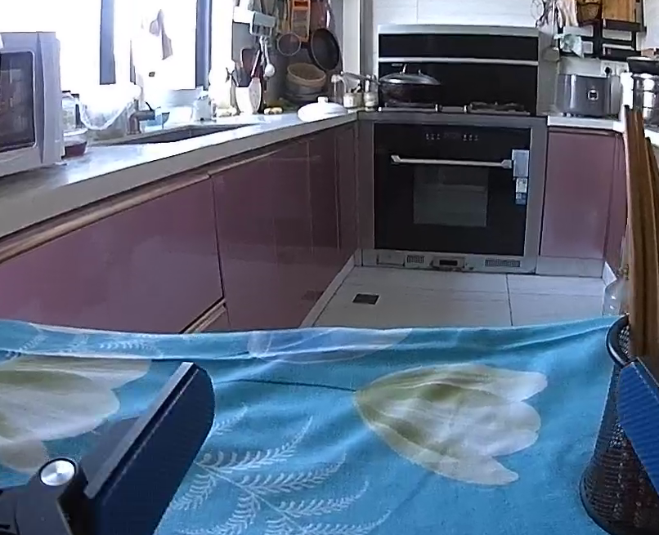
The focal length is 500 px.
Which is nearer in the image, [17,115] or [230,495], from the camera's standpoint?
[230,495]

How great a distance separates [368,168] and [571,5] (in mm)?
1466

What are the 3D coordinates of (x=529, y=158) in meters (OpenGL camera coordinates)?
(0.915, 0.499, -2.155)

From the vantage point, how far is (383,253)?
8.359 ft

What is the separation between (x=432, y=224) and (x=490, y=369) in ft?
6.978

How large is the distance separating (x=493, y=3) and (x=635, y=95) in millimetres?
1076

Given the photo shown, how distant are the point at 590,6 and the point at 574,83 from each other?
0.578 m

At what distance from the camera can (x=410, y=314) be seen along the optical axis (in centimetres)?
207.1

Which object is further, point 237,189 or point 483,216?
point 483,216

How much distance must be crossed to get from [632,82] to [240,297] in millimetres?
1827

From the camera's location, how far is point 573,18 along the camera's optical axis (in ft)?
7.426

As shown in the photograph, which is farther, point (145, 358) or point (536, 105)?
point (536, 105)

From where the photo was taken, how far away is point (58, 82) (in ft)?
2.495

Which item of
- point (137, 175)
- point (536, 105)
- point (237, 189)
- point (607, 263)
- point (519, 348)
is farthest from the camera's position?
point (536, 105)

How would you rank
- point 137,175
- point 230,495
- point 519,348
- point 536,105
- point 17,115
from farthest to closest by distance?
point 536,105
point 137,175
point 17,115
point 519,348
point 230,495

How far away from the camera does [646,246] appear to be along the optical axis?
218 millimetres

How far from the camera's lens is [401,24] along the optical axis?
8.414 ft

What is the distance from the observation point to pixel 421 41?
2527 mm

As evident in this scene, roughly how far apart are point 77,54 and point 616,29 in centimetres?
265.2

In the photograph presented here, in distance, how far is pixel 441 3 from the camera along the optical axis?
2.521 meters

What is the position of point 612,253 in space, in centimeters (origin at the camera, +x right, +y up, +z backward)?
(133.5, 4.8, -212.3)

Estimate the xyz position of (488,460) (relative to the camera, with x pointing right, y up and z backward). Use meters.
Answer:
(0.088, -0.114, -0.268)

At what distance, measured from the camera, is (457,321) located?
6.479 feet
